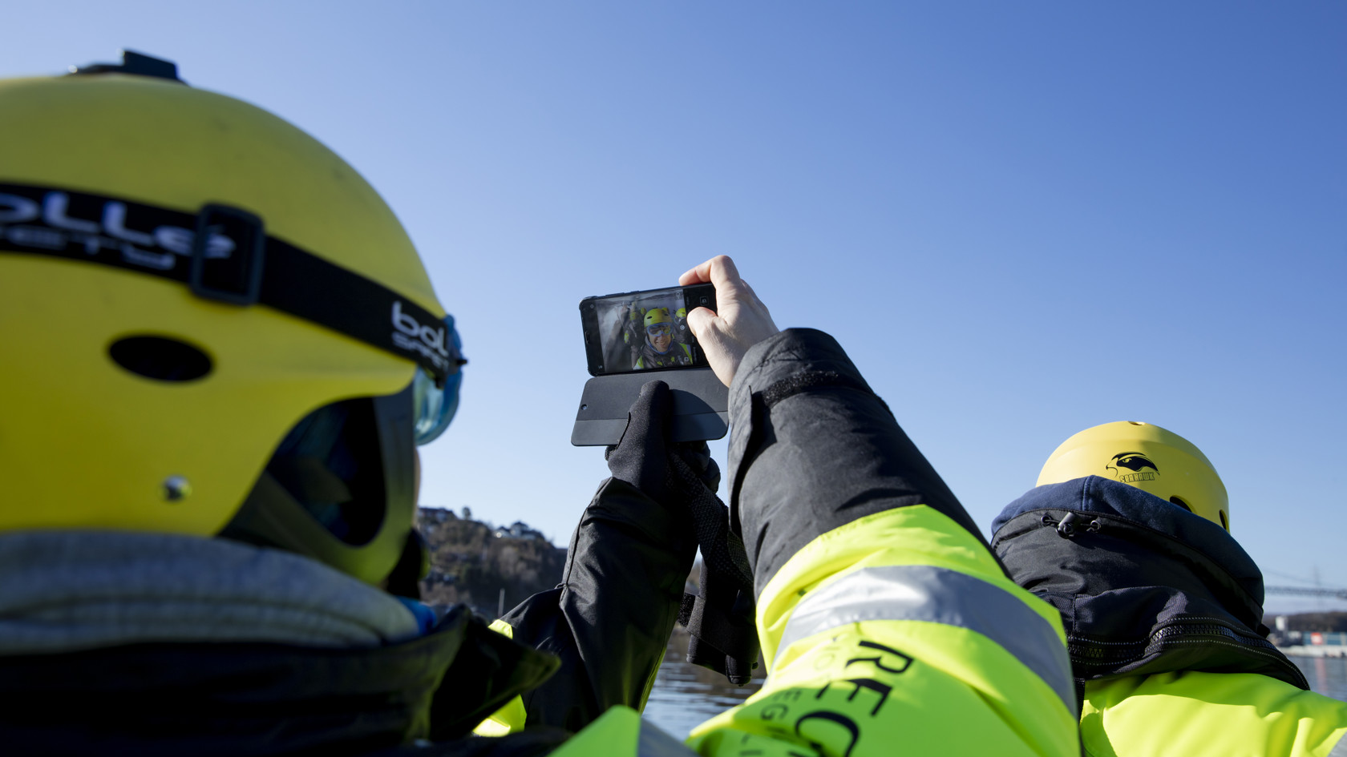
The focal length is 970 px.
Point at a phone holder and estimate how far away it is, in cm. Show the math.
Location: (627, 388)
Endpoints: (576, 412), (729, 400)
Size in pixels = √((729 − 576)² + (412 − 400)²) = 153 px
True size ≈ 15.4 cm
Depth = focal length × true size / size in pixels = 970 × 15.4 / 153 = 97.6 cm
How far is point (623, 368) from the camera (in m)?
1.019
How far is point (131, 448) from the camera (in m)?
0.473
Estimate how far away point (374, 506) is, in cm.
54.0
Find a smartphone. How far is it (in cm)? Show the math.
Location: (643, 330)
Endpoints: (584, 341), (714, 308)
Size in pixels = √((714 − 584)² + (341 − 308)²) = 134 px
True size ≈ 13.9 cm
Depth = focal length × true size / size in pixels = 970 × 13.9 / 134 = 100.6 cm
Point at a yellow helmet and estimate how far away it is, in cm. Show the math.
Location: (1142, 465)
Endpoints: (1061, 444), (1224, 488)
Size in pixels = √((1224 − 1061)² + (488 − 444)²) = 169 px
True size ≈ 20.2 cm
Depth = focal length × true size / size in pixels = 970 × 20.2 / 169 = 115.9 cm
